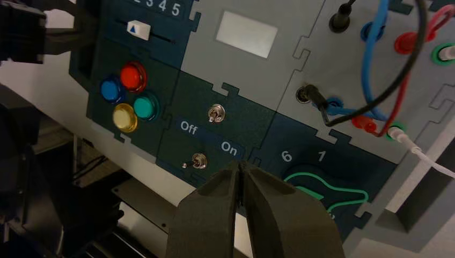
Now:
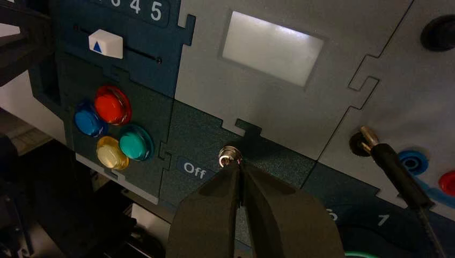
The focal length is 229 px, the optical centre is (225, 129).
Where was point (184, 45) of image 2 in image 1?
[191, 32]
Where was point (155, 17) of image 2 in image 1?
[175, 13]
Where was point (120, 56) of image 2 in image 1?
[146, 39]
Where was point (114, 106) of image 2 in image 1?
[134, 77]
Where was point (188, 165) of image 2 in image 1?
[184, 124]
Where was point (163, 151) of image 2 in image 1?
[166, 113]
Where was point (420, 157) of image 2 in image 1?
[338, 102]
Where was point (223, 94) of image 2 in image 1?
[214, 65]
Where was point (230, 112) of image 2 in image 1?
[219, 78]
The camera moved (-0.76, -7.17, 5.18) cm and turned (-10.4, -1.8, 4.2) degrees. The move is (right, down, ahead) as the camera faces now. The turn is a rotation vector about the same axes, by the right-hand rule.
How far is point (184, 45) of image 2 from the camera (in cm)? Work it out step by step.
In image 1: (191, 32)
Lens distortion: small
Without the rotation = (191, 32) rotated by (10.4, 1.8, -4.2) degrees = (186, -18)
Parallax in y = -18 - 45 = -63 px
Pixels from centre = -18 - 129 = -147 px
Depth = (focal length * move down - pixels from centre * move ahead) / parallax = (229 * (-7.17) - (-147) * 5.18) / (-63) = (-1641.93 - (-761.46)) / (-63) = -880.47 / (-63) = 14.0 cm
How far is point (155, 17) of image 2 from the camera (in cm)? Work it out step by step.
In image 1: (175, 13)
Lens distortion: small
Without the rotation = (175, 13) rotated by (10.4, 1.8, -4.2) degrees = (166, -40)
Parallax in y = -40 - 17 = -57 px
Pixels from centre = -40 - 129 = -169 px
Depth = (focal length * move down - pixels from centre * move ahead) / parallax = (229 * (-7.17) - (-169) * 5.18) / (-57) = (-1641.93 - (-875.42)) / (-57) = -766.51 / (-57) = 13.4 cm
